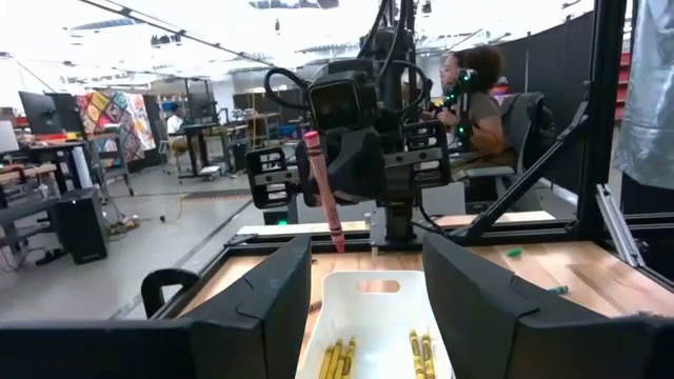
- How far past the fingertips, in the pointing direction, is the white bin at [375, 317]?
A: 27.1 centimeters B: 80.7 centimeters C: 46.8 centimeters D: 15.7 centimeters
- A
- gripper has to go left to reach the white bin?
A: No B: Yes
- A
